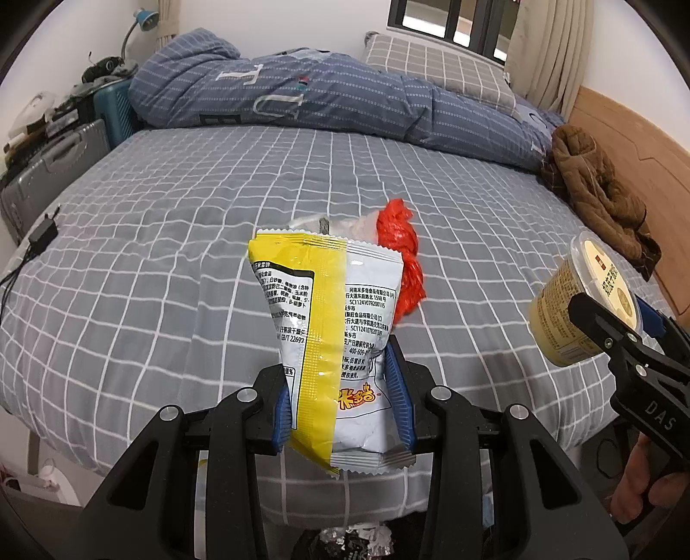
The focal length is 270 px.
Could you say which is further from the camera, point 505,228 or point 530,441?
point 505,228

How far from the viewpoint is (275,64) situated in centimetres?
58.7

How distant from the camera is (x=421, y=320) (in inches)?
10.48

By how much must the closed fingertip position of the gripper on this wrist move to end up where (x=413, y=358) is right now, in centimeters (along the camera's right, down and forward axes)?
(6.6, 3.4, 10.1)

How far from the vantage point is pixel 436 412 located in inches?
2.73

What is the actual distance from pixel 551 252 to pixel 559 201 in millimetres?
522

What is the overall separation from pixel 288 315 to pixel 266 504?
6.66 inches

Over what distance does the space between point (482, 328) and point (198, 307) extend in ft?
0.975

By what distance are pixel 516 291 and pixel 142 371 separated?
45.4 centimetres

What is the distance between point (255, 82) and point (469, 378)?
2.875 feet

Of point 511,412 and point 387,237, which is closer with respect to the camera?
point 511,412

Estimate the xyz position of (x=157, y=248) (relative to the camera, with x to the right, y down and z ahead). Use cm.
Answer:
(-23.9, -4.5, 28.2)

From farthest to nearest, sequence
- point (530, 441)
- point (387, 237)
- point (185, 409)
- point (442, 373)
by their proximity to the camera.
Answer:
1. point (387, 237)
2. point (442, 373)
3. point (185, 409)
4. point (530, 441)

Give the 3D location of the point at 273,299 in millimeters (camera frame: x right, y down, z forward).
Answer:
(-27, 6, 101)

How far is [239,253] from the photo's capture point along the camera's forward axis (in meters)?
0.289

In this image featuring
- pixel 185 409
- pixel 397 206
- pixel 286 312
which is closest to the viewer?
pixel 286 312

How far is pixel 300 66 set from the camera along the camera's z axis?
59.2cm

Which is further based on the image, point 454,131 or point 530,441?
point 454,131

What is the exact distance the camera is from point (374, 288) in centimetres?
11.5

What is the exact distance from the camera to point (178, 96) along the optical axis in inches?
23.65

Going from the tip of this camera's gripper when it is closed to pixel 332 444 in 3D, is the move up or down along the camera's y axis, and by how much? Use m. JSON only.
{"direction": "down", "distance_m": 0.024}

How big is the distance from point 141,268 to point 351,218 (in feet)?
0.960

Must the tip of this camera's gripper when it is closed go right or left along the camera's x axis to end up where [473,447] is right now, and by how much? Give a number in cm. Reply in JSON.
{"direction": "right", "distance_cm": 3.3}

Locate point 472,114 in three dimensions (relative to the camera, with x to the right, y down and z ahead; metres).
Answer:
(0.422, -0.549, 0.660)

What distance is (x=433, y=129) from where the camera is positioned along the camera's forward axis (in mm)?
694

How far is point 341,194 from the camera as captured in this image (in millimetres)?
428

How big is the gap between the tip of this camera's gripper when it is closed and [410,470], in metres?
0.130
